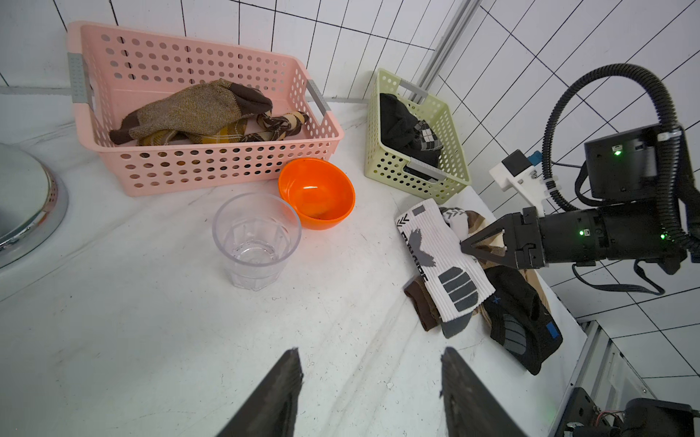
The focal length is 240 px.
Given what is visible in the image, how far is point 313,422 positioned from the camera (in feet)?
0.845

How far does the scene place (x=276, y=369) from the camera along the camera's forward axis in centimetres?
8.0

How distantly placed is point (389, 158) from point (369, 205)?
0.285ft

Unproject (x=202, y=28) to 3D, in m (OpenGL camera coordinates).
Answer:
(-0.252, 0.283, -0.389)

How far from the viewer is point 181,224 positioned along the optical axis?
0.986 ft

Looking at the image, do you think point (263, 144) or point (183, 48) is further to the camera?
point (183, 48)

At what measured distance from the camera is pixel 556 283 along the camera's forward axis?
597mm

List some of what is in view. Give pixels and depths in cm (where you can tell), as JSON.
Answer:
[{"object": "clear cup", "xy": [255, 242]}, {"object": "green basket", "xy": [382, 151], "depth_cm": 43.8}, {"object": "orange bowl", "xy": [316, 193], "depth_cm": 39.3}, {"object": "pink basket", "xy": [212, 170], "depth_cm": 32.4}]

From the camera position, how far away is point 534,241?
28.6 cm

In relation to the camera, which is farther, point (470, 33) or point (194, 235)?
point (470, 33)

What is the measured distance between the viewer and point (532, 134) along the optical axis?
57.5 centimetres

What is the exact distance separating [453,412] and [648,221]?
30.7cm

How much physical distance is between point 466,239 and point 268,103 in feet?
1.120

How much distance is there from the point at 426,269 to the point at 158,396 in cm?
33.9

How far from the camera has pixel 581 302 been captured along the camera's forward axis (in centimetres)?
56.8

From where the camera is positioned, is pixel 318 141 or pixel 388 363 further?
pixel 318 141

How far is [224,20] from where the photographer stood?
1.295 feet

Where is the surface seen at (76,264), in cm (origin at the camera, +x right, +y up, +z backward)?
(-28.2, -4.2, -24.2)
